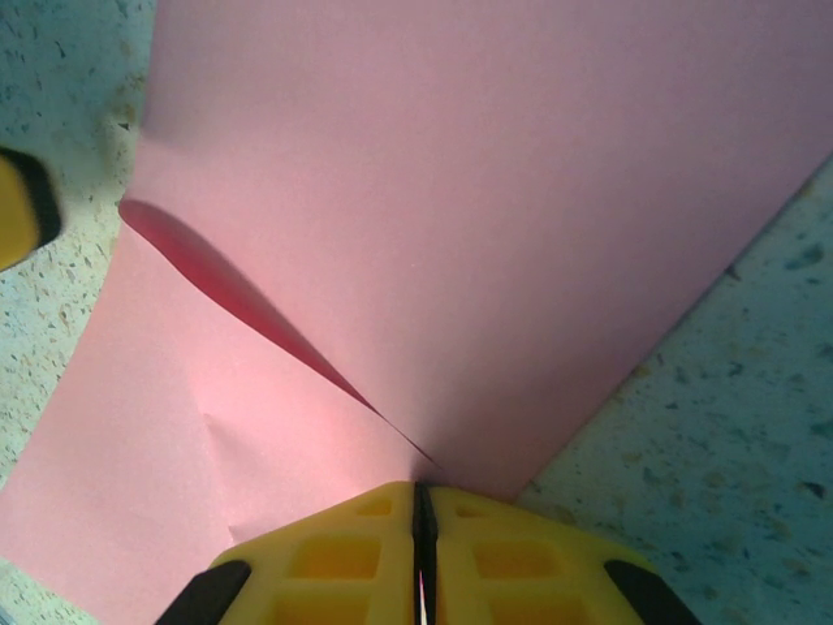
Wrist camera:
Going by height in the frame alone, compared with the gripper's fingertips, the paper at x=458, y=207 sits higher.
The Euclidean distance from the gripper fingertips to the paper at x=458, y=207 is 0.05 m.
